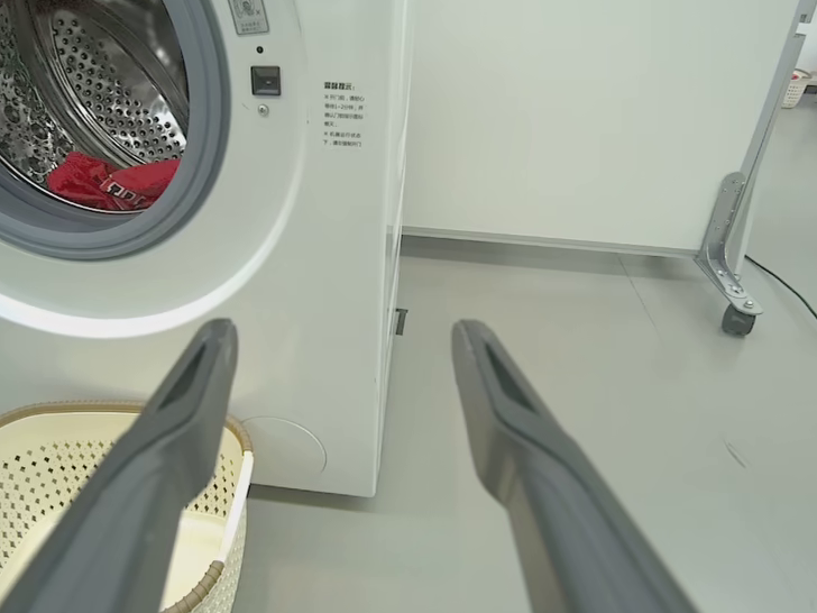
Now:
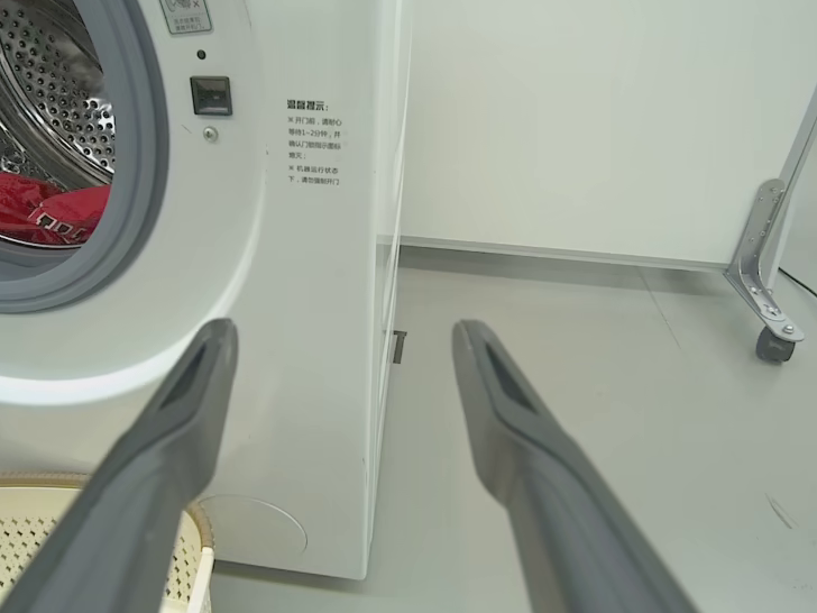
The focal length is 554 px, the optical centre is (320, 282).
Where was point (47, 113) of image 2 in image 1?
[93, 110]
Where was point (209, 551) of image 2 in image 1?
[249, 457]
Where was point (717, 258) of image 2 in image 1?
[688, 245]
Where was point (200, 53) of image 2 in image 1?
[259, 48]
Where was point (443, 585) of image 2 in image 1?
[441, 507]
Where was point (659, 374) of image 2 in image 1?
[633, 345]
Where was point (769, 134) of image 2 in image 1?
[729, 132]
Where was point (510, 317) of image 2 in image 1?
[502, 299]
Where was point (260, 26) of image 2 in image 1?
[307, 28]
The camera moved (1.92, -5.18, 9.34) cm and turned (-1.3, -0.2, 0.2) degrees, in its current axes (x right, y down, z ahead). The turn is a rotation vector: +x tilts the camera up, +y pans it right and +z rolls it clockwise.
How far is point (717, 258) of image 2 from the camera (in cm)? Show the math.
In image 1: (688, 245)
Lens distortion: small
Without the rotation = (688, 245) rotated by (1.3, 0.2, -0.2) degrees = (691, 231)
Disparity in y = 231 - 258 = -27 px
Pixels from centre = 231 - 282 = -51 px
Depth = (focal length × move down - pixels from centre × move ahead) / disparity = (554 × (-5.18) - (-51) × 9.34) / (-27) = (-2869.72 - (-476.34)) / (-27) = -2393.38 / (-27) = 88.6 cm
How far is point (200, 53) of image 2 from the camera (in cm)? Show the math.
In image 1: (259, 48)
Lens distortion: small
Without the rotation = (259, 48) rotated by (1.3, 0.2, -0.2) degrees = (260, 33)
Disparity in x = 260 - 200 = 60 px
Pixels from centre = 260 - 320 = -60 px
Depth = (focal length × move right - pixels from centre × move ahead) / disparity = (554 × 1.92 - (-60) × 9.34) / 60 = (1063.68 - (-560.4)) / 60 = 1624.08 / 60 = 27.1 cm
